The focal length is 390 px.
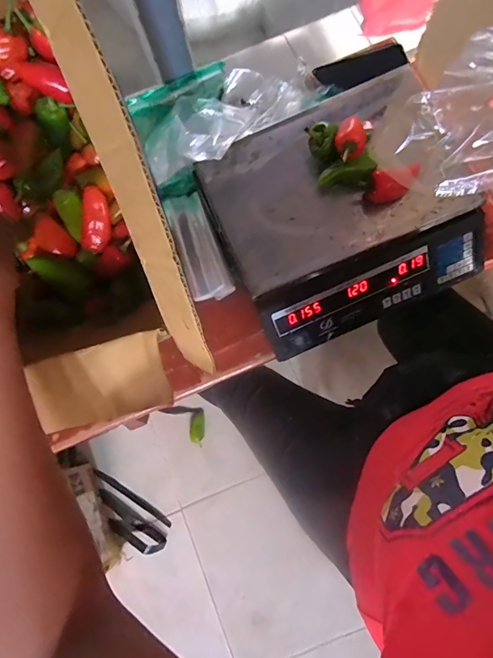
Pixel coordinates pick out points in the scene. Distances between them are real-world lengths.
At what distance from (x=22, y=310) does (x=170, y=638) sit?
2.933ft

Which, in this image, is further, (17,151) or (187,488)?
(187,488)

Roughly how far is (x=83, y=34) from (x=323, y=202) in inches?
15.77

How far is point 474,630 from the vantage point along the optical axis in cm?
17.6

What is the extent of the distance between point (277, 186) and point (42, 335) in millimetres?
373

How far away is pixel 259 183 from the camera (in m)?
0.555

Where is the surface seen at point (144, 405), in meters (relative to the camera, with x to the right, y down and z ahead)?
(-0.096, 0.072, 0.364)

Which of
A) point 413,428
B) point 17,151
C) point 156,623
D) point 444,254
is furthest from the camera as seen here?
point 156,623

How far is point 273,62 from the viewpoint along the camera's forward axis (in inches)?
46.37

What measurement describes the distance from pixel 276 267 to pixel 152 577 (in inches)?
33.77

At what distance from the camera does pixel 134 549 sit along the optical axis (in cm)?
96.3

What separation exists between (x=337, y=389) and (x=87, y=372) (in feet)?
2.648

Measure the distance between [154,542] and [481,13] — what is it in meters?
1.205

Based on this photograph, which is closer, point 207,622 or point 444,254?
point 444,254

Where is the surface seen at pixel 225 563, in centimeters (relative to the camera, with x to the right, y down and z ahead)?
(-5.4, 59.7, 98.2)

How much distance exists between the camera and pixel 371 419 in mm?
514

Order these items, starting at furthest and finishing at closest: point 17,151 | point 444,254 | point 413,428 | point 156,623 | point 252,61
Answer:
point 252,61
point 156,623
point 444,254
point 17,151
point 413,428

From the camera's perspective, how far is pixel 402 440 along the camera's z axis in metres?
0.399

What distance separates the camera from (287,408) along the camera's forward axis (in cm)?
67.6

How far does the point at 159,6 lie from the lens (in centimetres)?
53.0

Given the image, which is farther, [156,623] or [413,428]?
[156,623]

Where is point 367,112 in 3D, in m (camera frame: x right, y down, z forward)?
(0.184, -0.330, 0.589)

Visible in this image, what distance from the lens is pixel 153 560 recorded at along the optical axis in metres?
0.964
